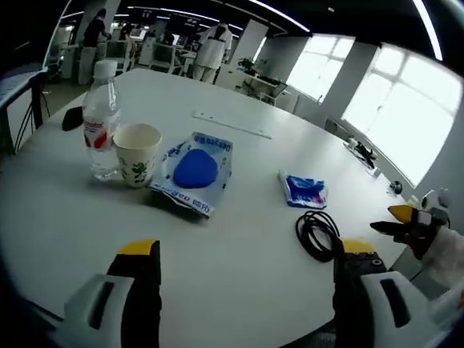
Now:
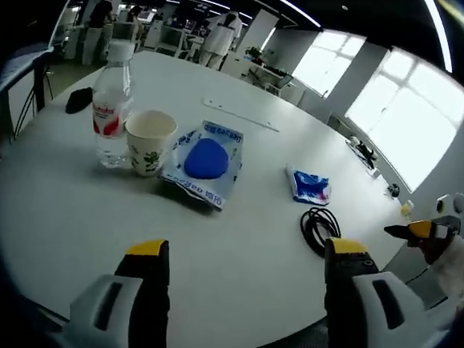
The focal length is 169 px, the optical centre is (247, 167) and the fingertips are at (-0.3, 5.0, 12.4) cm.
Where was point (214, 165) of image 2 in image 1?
[203, 174]
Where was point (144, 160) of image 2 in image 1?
[133, 171]
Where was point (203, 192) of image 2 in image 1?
[191, 200]
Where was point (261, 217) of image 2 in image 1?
[253, 224]
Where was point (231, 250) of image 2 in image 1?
[222, 257]
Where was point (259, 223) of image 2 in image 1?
[251, 229]
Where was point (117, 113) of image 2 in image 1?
[105, 127]
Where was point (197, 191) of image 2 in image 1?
[184, 200]
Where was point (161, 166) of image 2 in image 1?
[150, 177]
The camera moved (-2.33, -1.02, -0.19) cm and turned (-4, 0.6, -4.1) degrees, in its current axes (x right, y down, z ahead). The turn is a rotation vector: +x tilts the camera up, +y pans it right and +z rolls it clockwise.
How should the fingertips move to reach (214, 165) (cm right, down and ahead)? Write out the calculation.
Same point in image 1: (203, 174)
Lens distortion: small
Corrected for the turn = (203, 174) rotated by (4, -0.6, 4.1) degrees = (201, 159)
Parallax in x = 201 - 214 = -13 px
Pixels from centre = 201 - 247 = -46 px
Depth = (focal length * move right - pixels from centre * move ahead) / parallax = (169 * (-2.33) - (-46) * (-0.19)) / (-13) = (-393.77 - 8.74) / (-13) = -402.51 / (-13) = 31.0 cm
Right of the camera: about -6.2 cm
Down from the camera: about -0.3 cm
Offset = (right, down, depth) - fingertips = (-6.2, -0.3, 31.0) - (-0.3, 5.0, 12.4) = (-5.9, -5.3, 18.6) cm
Would the fingertips close on that exact spot? no
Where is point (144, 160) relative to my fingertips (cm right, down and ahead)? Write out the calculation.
Same point in image 1: (133, 171)
Lens distortion: too large to triangulate
Depth by eye: about 19.7 cm
Right of the camera: about -13.8 cm
Down from the camera: about -0.9 cm
Offset = (right, down, depth) - fingertips = (-13.8, -0.9, 19.7) - (-0.3, 5.0, 12.4) = (-13.5, -5.9, 7.3) cm
Would the fingertips close on that exact spot? no
